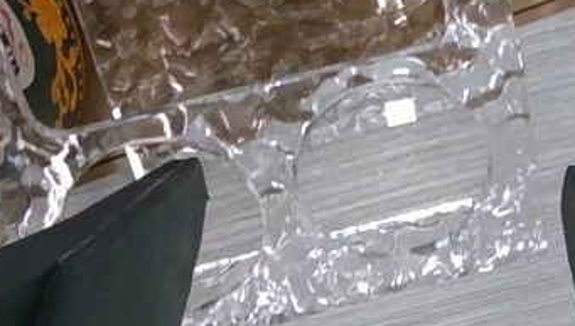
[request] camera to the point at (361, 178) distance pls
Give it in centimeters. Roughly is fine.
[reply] Approximately 26 centimeters.
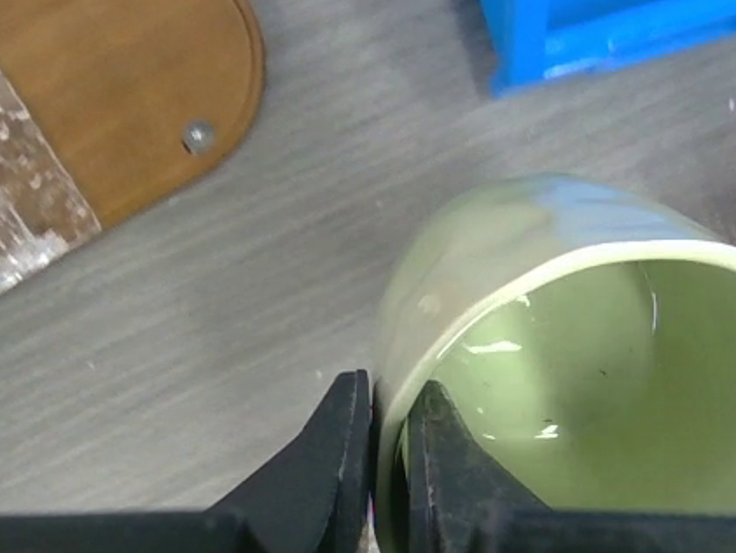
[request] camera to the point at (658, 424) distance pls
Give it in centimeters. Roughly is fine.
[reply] Approximately 19 centimeters.
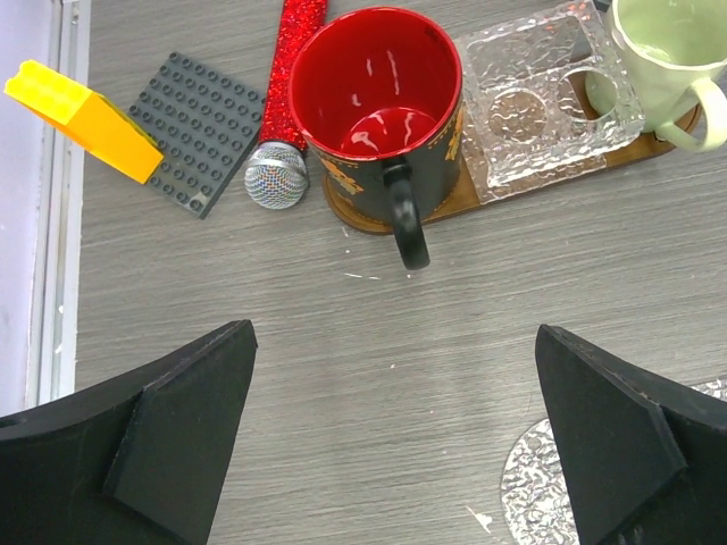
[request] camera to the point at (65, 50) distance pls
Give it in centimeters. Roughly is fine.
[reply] Approximately 54 centimeters.
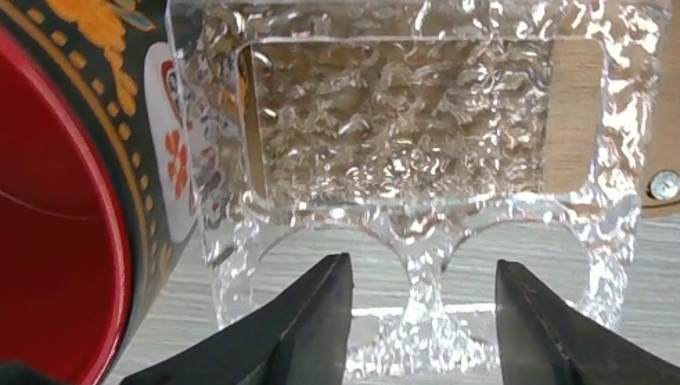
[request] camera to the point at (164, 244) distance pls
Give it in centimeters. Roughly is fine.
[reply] Approximately 12 centimeters.
